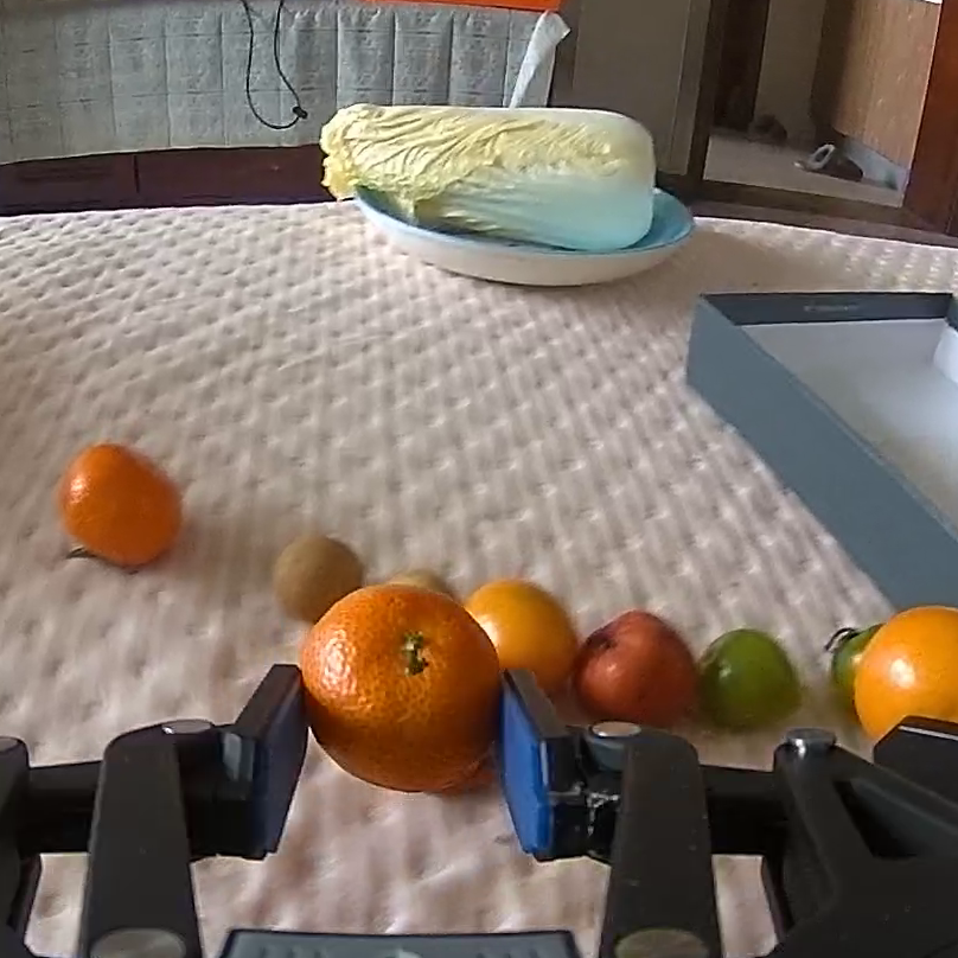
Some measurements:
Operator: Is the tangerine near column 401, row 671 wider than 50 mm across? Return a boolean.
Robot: False
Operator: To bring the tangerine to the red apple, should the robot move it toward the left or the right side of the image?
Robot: right
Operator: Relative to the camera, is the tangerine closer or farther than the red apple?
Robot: closer
